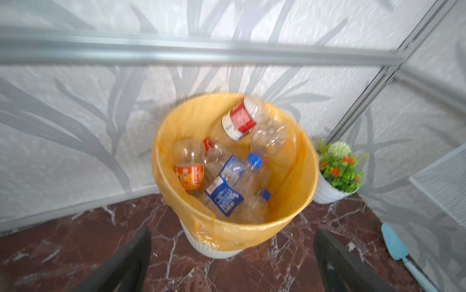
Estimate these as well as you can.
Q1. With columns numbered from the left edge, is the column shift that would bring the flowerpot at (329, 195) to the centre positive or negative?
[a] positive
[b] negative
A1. [b]

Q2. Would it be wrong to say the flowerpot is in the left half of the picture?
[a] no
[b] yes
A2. [b]

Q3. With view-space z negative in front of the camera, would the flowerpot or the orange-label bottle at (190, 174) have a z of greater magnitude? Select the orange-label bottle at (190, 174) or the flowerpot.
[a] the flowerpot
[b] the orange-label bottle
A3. [a]

